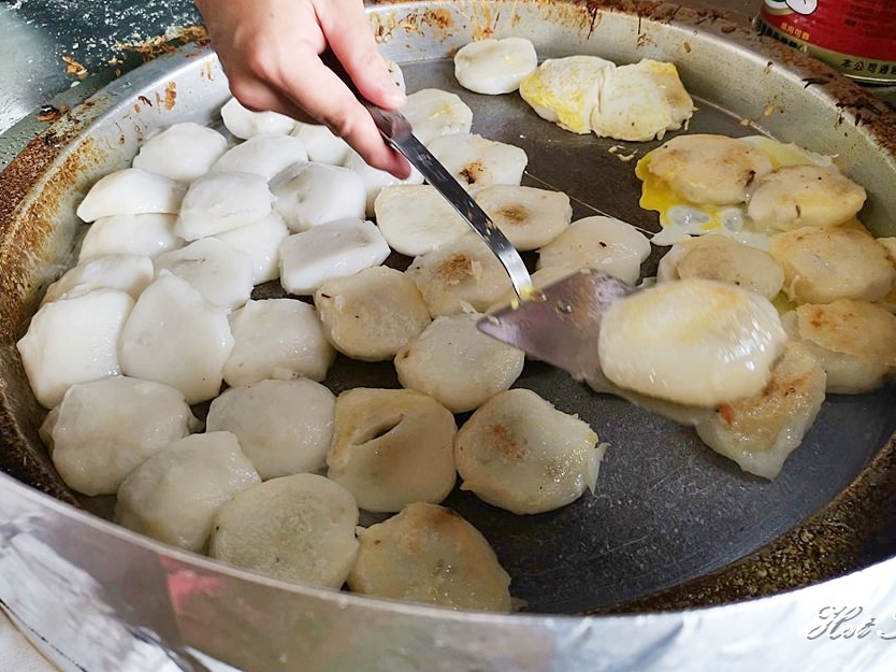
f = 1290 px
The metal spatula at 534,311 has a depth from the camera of 68.3 centimetres.
